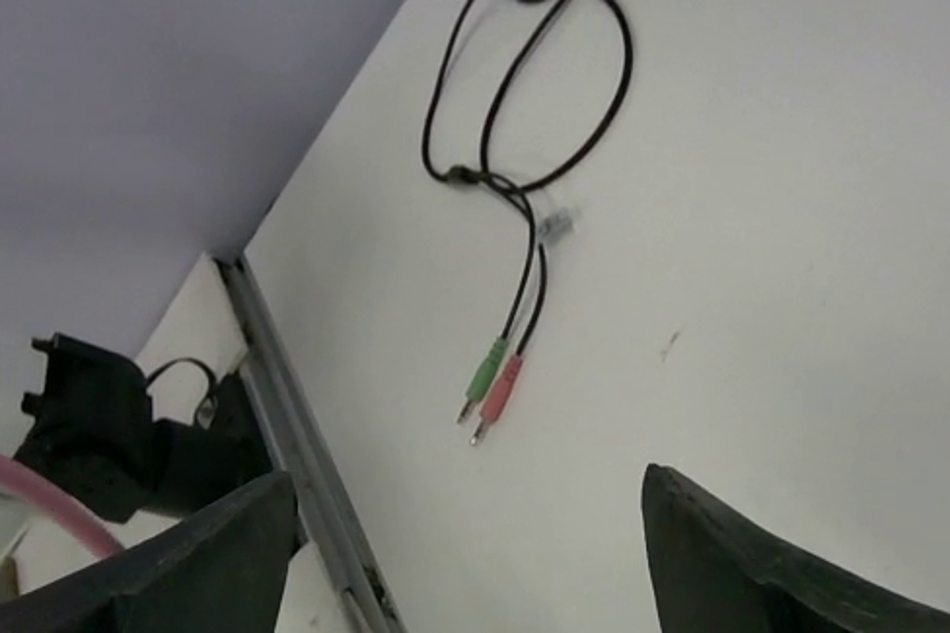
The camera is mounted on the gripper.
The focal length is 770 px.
the small jack plug seen at <501, 392> L-R distance from jaws (cm): right 0.9
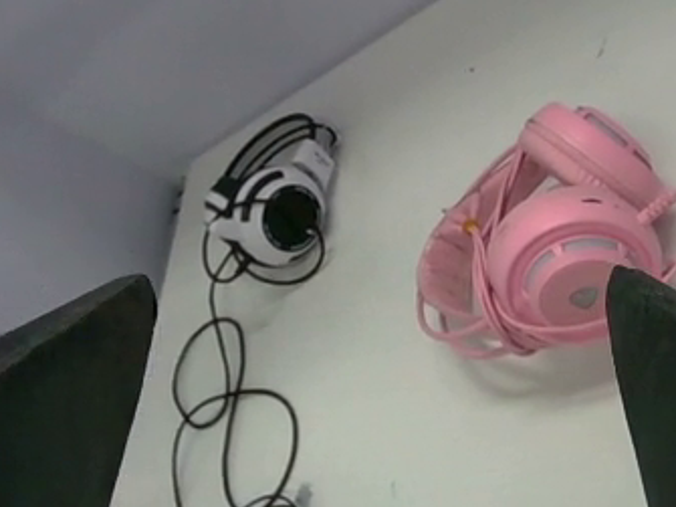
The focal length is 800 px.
the earcup seen at <559, 241> L-R distance from jaws (cm): right 9.5
